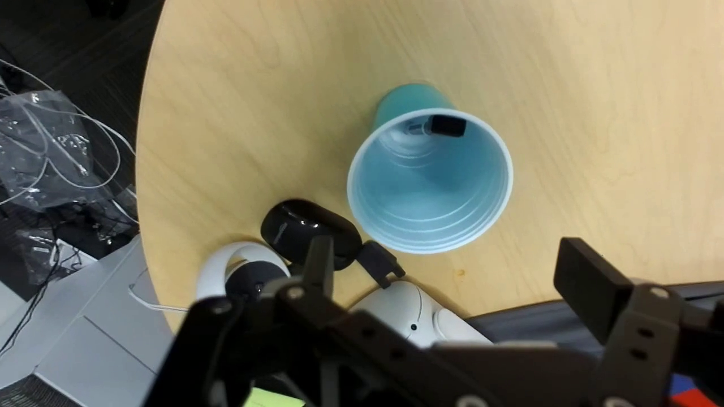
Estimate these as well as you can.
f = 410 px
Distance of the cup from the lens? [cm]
29 cm.

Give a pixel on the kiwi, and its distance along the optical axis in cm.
Kiwi not visible.

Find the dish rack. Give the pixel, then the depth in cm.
Not found.

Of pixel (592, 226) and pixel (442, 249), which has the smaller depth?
Pixel (442, 249).

